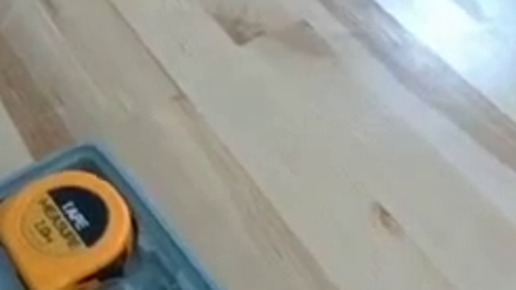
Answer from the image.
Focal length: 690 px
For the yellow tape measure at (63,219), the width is 5.6 cm.
